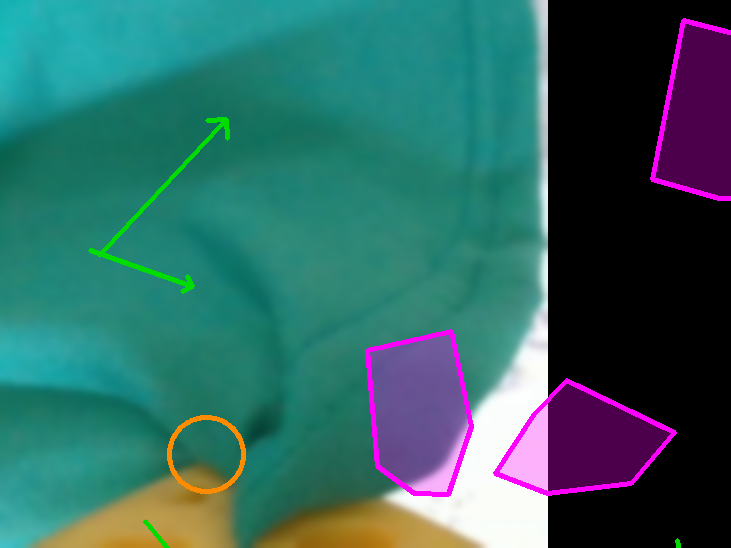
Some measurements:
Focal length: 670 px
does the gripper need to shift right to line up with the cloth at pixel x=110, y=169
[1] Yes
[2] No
[2] No

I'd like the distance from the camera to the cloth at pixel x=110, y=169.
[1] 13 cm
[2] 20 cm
[2] 20 cm

